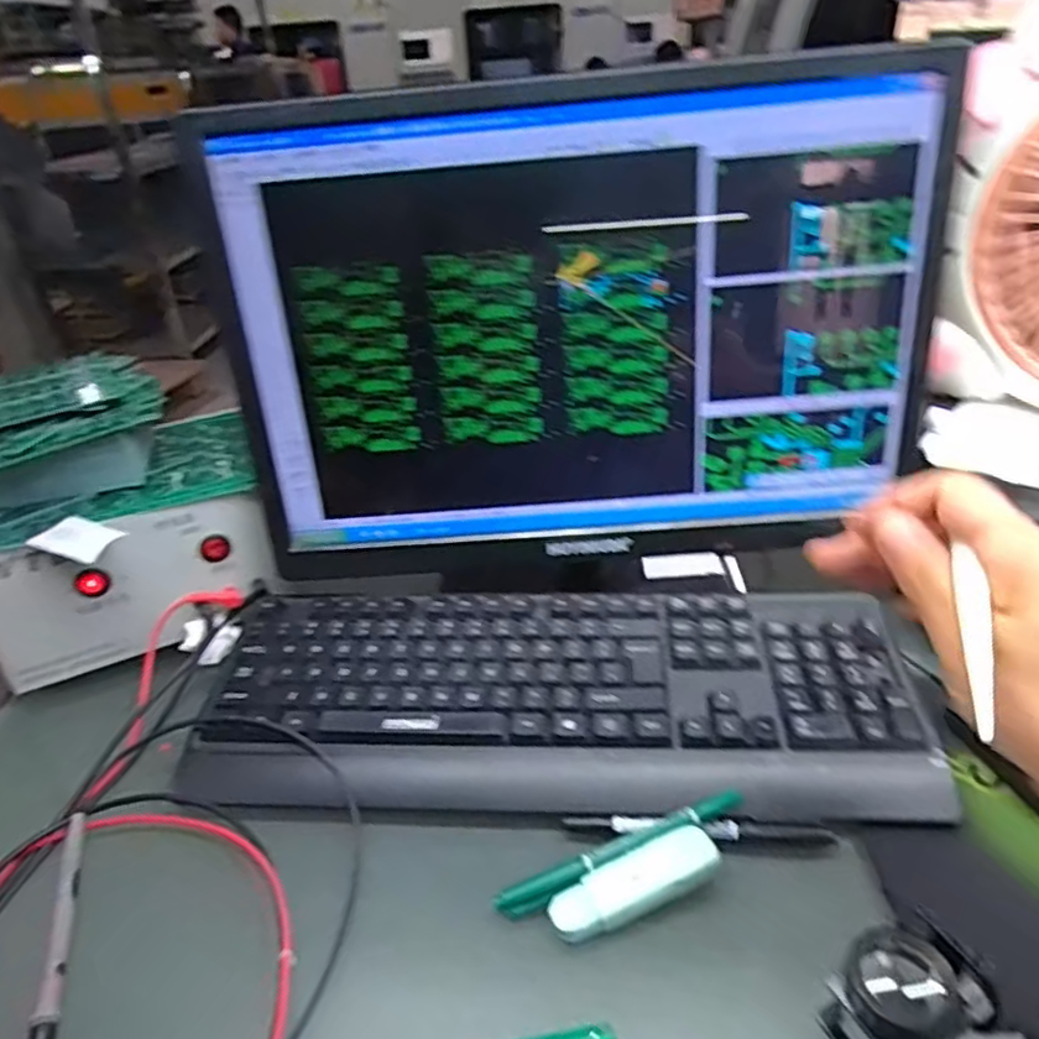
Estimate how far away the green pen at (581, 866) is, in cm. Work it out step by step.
Edges: (496, 912), (741, 798)
Actual size across the line of sight: about 14.2 cm
Size in pixels = sqrt((741 - 496)^2 + (912 - 798)^2) = 270 px
Focal length: about 750 px
Depth = focal length * actual size / size in pixels = 750 * 14.2 / 270 = 39.4 cm
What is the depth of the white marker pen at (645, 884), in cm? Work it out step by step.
Edges: (553, 927), (715, 844)
Actual size across the line of sight: about 9.1 cm
Size in pixels = sqrt((715 - 553)^2 + (927 - 844)^2) = 182 px
Depth = focal length * actual size / size in pixels = 750 * 9.1 / 182 = 37.5 cm
